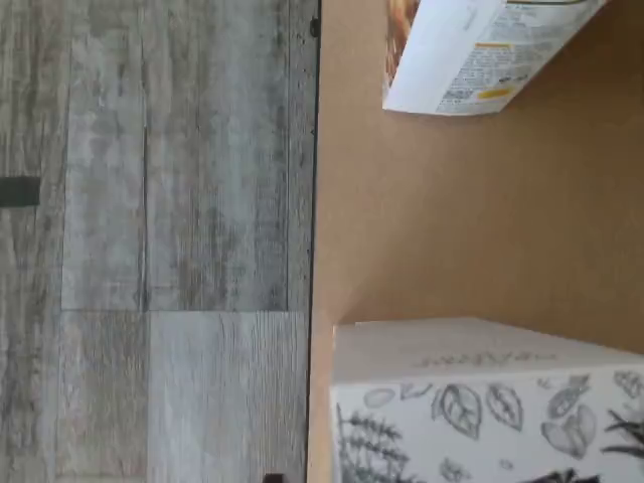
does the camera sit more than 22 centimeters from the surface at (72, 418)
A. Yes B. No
A

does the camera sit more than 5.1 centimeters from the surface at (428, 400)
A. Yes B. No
A

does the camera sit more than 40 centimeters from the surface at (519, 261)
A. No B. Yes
A

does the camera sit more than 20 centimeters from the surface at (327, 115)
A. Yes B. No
A

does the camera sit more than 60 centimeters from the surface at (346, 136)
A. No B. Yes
A

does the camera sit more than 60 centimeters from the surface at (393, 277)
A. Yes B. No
B

